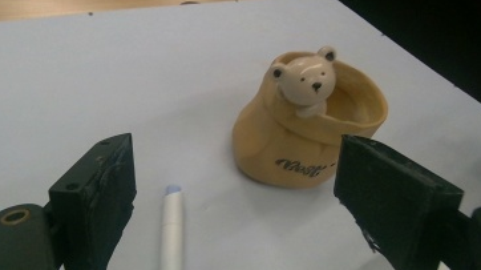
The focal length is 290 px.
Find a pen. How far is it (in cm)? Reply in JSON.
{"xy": [173, 210], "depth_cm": 18.8}
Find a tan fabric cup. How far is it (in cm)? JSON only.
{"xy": [287, 144], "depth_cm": 18.2}
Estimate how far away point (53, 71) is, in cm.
24.8
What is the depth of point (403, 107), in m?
0.330
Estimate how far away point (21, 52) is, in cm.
25.4
